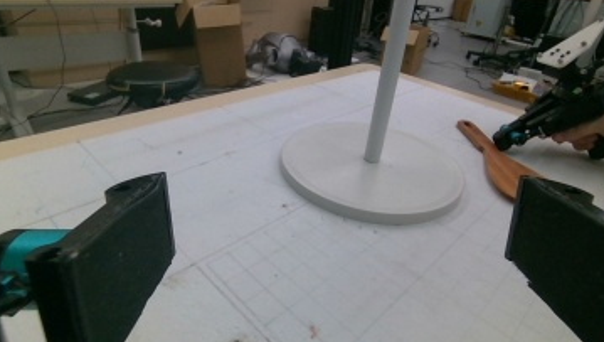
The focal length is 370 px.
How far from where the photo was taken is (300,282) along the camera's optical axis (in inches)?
10.82

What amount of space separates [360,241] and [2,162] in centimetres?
37.5

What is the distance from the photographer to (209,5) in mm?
2079

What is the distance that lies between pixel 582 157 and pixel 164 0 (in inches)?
59.62

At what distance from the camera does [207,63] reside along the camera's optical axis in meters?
2.217

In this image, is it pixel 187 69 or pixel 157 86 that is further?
pixel 187 69

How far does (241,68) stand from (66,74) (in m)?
0.992

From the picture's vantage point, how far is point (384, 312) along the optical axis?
10.14 inches

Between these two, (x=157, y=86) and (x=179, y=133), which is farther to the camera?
(x=157, y=86)

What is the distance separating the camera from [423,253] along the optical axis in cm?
31.3

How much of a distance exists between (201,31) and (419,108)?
181.4 cm

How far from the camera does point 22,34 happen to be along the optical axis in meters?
1.779

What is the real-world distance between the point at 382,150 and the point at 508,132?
183 millimetres

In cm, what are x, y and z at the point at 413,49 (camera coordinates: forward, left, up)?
(278.3, -84.9, 92.7)

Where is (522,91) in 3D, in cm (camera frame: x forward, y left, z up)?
(264.7, -161.1, 57.9)

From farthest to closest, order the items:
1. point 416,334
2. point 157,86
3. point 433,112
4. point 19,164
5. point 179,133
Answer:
point 157,86
point 433,112
point 179,133
point 19,164
point 416,334

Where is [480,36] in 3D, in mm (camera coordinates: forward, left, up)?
(3737, -1839, 1389)

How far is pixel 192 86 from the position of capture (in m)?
1.298

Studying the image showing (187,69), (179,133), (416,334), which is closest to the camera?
(416,334)

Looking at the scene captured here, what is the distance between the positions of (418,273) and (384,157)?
0.172m

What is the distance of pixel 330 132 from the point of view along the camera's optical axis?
478 millimetres

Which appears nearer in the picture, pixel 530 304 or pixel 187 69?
pixel 530 304

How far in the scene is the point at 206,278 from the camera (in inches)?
10.65
